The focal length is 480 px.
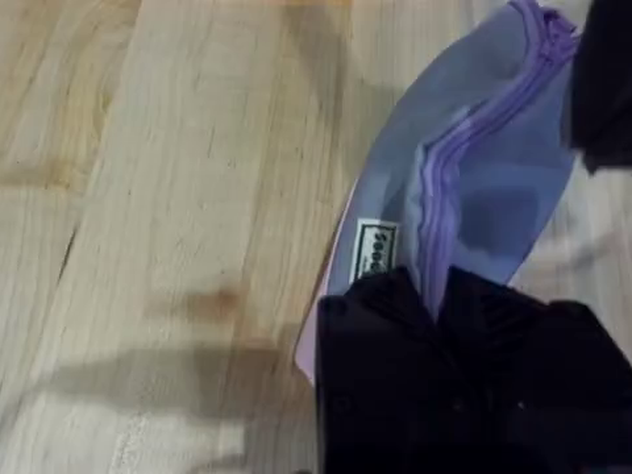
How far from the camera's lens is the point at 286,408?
0.235 meters

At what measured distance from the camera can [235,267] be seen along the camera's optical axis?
0.843 ft

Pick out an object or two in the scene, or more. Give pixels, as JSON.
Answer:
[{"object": "pale label", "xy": [375, 250]}, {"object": "zipper", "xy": [470, 132]}]

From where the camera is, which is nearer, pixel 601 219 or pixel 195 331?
pixel 195 331

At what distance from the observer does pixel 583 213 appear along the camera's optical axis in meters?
0.303

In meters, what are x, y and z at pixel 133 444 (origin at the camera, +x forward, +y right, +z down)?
(0.220, -0.085, 0.096)

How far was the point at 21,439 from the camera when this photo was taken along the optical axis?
0.214m

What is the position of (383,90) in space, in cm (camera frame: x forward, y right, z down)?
(31.4, 4.4, -9.5)

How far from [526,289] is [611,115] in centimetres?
15.9

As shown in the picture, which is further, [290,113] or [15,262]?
[290,113]

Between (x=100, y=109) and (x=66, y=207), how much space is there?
0.208ft

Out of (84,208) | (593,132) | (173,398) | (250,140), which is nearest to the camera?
(593,132)

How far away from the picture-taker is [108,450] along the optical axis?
218mm

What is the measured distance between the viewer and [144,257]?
25.2 centimetres

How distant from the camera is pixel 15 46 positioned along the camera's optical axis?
0.936 feet

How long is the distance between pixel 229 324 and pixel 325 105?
0.149m

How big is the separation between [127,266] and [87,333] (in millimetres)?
38

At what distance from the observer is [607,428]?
3.93 inches
